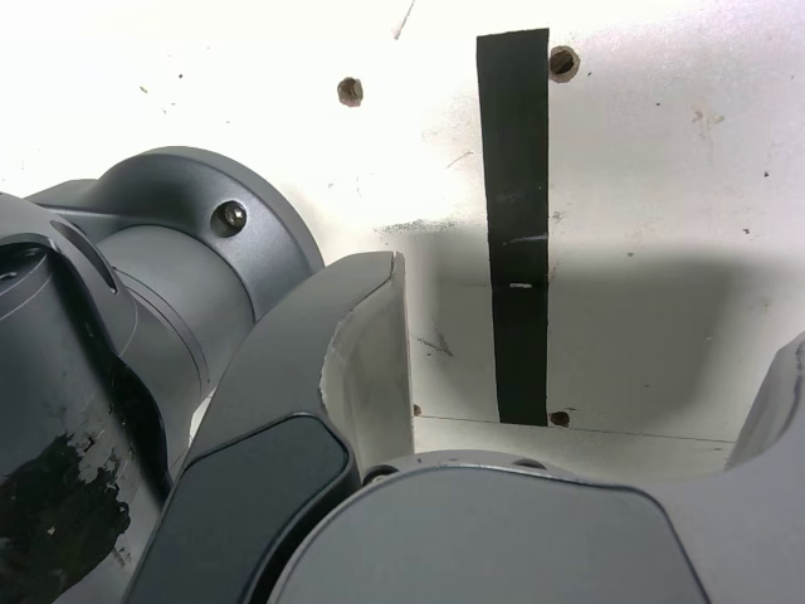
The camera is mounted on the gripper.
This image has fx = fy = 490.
Question: how wide would u say the black strip is
Answer: 20 mm

Question: Depth to the black strip, please.
Answer: 165 mm

